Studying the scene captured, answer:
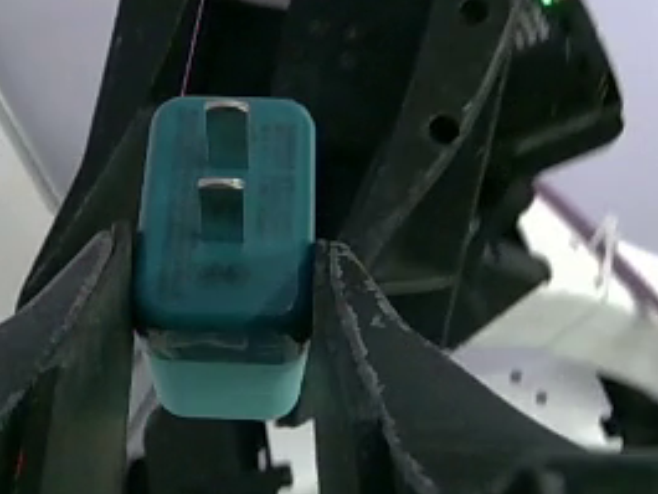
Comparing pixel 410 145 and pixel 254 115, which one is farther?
pixel 410 145

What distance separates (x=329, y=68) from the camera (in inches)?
9.45

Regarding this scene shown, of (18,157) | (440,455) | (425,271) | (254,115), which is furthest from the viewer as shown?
(18,157)

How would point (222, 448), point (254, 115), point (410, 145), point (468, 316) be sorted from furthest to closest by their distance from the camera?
1. point (222, 448)
2. point (468, 316)
3. point (410, 145)
4. point (254, 115)

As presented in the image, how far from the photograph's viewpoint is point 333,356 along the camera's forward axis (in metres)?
0.103

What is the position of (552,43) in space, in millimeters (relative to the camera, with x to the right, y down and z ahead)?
(72, -66, 315)

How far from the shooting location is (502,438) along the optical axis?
0.079 m

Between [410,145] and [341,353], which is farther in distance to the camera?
[410,145]

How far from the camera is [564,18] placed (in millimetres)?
317

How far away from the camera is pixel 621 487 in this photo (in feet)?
0.112

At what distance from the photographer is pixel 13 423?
0.257ft

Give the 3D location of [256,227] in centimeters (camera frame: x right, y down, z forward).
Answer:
(-1.1, -0.3, 14.5)

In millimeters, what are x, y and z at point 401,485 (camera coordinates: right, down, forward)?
(4, 14, 59)

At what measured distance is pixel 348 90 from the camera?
0.775 ft

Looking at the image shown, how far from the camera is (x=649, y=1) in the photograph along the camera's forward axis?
0.754 metres

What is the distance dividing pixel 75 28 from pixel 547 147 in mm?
551

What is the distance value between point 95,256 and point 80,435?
0.038 metres

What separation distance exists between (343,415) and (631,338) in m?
0.408

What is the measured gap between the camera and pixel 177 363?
0.492 feet

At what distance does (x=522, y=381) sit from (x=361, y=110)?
1.125ft

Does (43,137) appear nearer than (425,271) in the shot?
No

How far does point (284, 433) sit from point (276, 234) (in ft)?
1.360

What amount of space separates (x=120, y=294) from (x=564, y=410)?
45.4 cm
